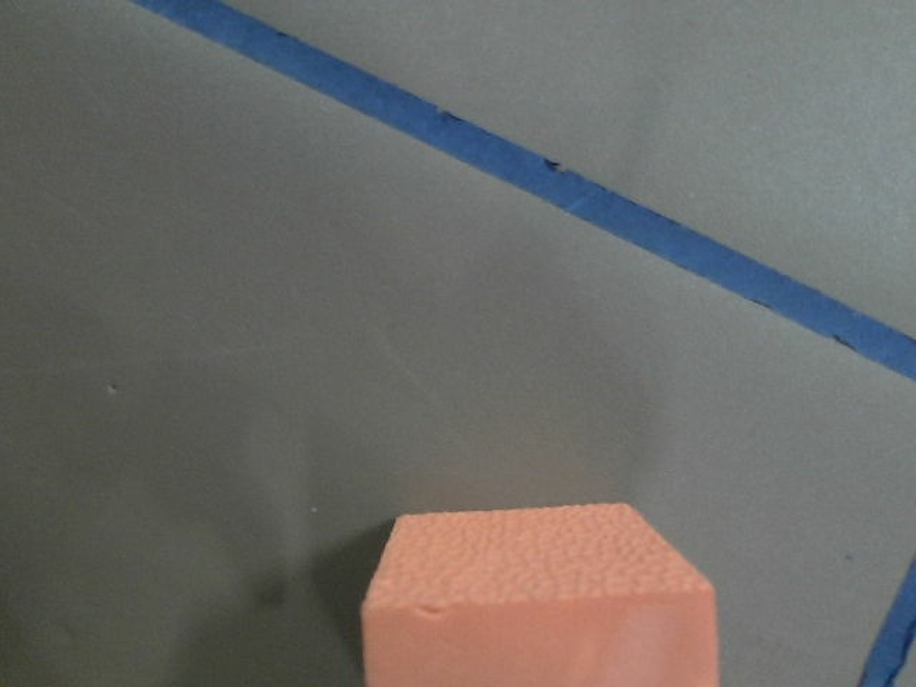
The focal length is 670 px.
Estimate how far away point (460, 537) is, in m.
0.15
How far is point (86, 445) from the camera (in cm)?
17.1
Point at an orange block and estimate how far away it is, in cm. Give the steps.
Pixel: (567, 594)
Edge pixels: (368, 595), (713, 595)
Size in pixels = 713 - 368 = 345 px
Real size ≈ 5.9 cm
Distance = focal length · real size / size in pixels = 670 · 5.9 / 345 = 11.5 cm
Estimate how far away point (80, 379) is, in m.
0.17
